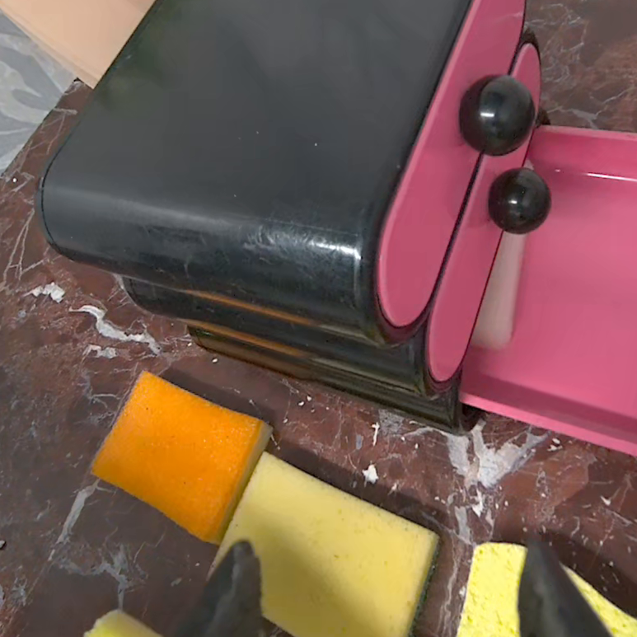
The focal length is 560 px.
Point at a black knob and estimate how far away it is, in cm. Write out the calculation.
Pixel: (496, 105)
Edge pixels: (469, 88), (522, 141)
Size in the image = √((522 - 469)² + (141 - 88)²) = 75 px
True size ≈ 2.9 cm
Distance from the camera = focal length · true size / size in the image = 560 · 2.9 / 75 = 21.7 cm
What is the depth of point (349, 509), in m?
0.304
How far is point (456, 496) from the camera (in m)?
0.308
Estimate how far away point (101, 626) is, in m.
0.219
